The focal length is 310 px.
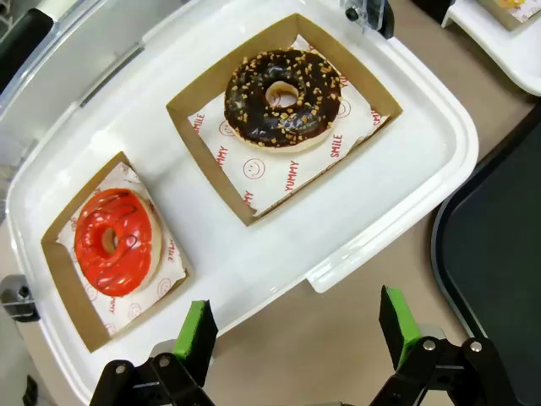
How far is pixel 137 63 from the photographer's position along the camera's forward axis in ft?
0.93

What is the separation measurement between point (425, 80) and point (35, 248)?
1.460 feet

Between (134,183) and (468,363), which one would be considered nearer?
(468,363)

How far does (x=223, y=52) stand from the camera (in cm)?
27.6

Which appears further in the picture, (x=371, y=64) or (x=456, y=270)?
(x=371, y=64)

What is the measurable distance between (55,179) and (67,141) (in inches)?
1.90

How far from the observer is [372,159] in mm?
232

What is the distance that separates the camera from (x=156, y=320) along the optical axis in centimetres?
25.1

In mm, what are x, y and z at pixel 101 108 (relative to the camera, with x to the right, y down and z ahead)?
(-190, -111, 295)

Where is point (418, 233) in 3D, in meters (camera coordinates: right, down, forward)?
(0.117, 0.021, 0.222)

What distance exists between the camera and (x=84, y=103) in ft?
0.93

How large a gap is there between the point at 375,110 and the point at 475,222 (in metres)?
0.12

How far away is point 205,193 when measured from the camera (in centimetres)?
25.8

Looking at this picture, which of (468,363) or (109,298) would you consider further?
(109,298)

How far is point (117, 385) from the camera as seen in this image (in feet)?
0.26

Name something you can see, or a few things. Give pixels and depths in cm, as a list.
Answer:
- red-glazed donut (115,240): 24.7 cm

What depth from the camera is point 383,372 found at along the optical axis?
0.21 m

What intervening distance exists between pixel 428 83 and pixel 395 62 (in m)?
0.03
